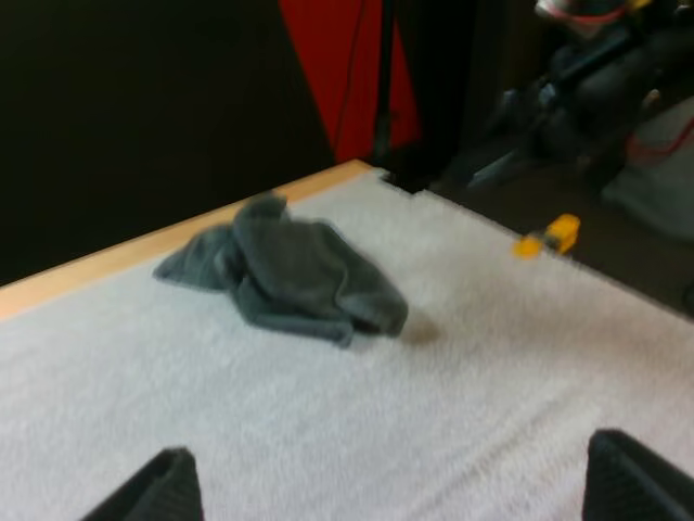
Input: Which is closest to the camera between the spot at pixel 267,358 and the spot at pixel 349,450? Reply in plain English.
Output: The spot at pixel 349,450 is nearer.
Input: How far away from the viewer does the spot at pixel 141,448 sit? Roughly is fine. Reply in plain English.
Output: Maybe 54 centimeters.
Input: At what distance from the camera does the spot at pixel 81,388 appear? Roughly is fine. Reply in plain English.
Output: I'd say 61 centimeters.
